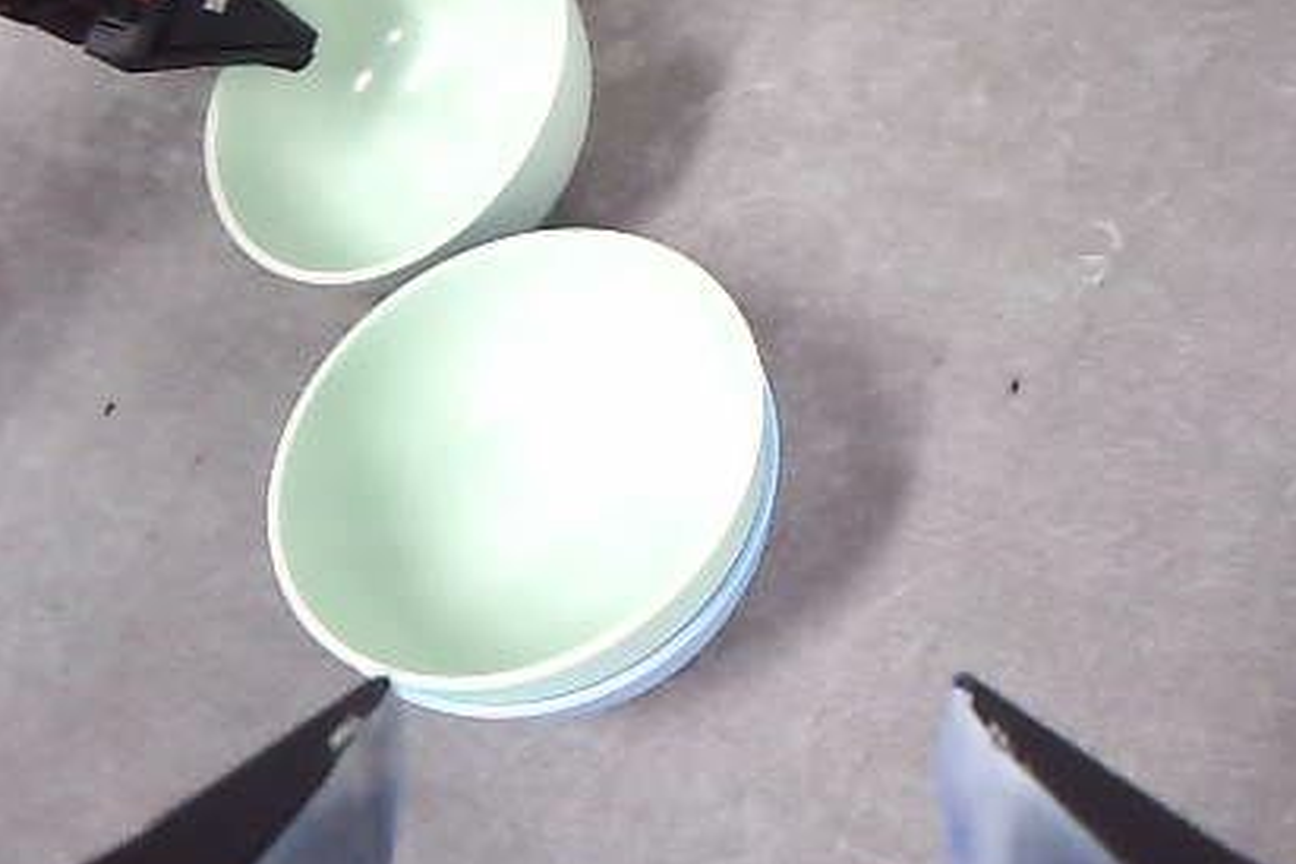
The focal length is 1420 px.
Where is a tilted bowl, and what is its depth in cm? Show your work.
Position in the image: (414, 67)
Endpoints: (207, 152), (580, 15)
Apparent span = sqrt((580 - 207)^2 + (152 - 15)^2) = 397 px
Physical span: about 12.8 cm
Depth = focal length * physical span / apparent span = 1420 * 12.8 / 397 = 45.8 cm
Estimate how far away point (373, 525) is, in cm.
40.4
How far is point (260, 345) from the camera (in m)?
0.485
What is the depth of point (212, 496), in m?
0.462
